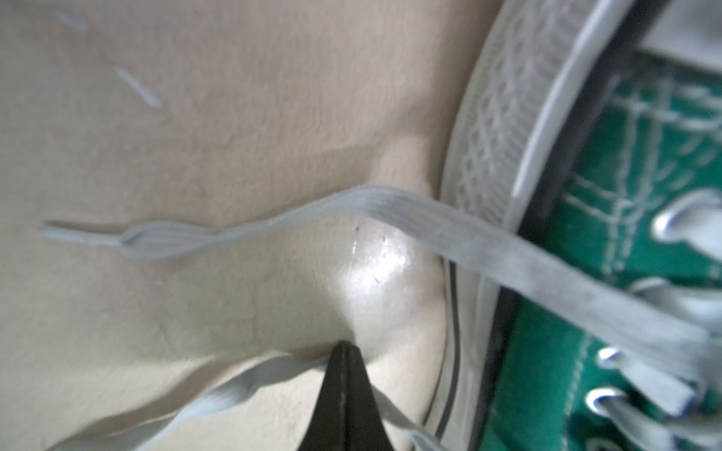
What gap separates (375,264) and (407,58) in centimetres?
5.6

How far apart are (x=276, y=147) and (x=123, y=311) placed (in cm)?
6.5

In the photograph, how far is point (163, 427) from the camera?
0.092 meters

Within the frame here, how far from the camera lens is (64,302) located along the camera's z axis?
7.1 centimetres

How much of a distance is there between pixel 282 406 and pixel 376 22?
0.417 ft

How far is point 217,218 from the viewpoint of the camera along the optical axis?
6.9cm

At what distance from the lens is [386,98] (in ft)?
0.210

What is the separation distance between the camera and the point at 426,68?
6.3 centimetres

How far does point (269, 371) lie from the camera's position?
9.3 centimetres

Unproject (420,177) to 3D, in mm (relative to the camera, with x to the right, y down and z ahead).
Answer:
(22, -11, 74)

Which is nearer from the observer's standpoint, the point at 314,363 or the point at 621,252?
the point at 621,252

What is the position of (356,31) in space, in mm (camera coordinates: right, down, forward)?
(2, -40, 57)

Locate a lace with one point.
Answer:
(250, 384)

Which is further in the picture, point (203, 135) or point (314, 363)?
point (314, 363)

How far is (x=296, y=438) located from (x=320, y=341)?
0.055m

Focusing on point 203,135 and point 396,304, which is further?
point 396,304

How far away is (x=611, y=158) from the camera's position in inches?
1.58

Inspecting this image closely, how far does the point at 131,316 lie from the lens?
0.076m
